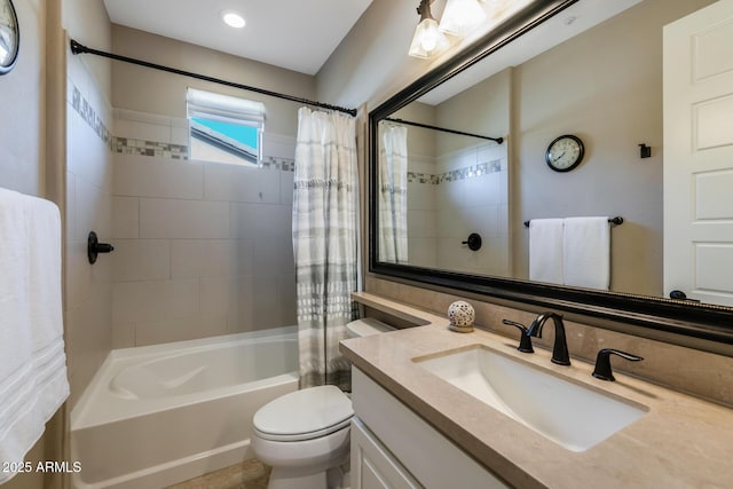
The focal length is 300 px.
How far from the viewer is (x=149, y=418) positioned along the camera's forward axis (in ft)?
4.71

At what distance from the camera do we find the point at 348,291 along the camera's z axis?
1.92 m

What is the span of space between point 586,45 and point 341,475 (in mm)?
1917

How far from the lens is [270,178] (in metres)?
2.49

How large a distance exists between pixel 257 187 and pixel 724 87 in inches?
96.3

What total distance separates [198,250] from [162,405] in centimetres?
111

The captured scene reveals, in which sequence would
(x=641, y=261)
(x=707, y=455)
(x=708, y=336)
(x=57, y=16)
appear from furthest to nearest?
(x=57, y=16), (x=641, y=261), (x=708, y=336), (x=707, y=455)

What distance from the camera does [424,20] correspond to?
1.30 meters

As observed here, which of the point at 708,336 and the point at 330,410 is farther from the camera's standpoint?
the point at 330,410

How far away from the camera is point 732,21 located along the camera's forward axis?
64cm

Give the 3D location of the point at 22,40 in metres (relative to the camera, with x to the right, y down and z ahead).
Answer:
(-1.18, -0.70, 1.02)

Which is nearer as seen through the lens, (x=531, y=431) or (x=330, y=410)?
(x=531, y=431)

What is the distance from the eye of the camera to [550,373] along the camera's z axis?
2.58 feet

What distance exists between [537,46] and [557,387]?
1086mm

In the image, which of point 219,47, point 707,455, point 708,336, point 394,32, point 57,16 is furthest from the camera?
point 219,47

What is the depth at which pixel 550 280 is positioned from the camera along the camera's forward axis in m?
0.99

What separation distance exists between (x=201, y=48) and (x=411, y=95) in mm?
1777

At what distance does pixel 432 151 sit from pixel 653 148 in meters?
0.92

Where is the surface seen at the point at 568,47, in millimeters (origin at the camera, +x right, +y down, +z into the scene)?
(641, -624, 948)

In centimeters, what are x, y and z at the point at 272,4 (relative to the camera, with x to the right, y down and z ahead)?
(-58, -147, 183)

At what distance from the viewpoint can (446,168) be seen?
4.88 feet

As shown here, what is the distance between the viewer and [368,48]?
1.90 metres

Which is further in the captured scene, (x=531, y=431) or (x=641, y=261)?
(x=641, y=261)
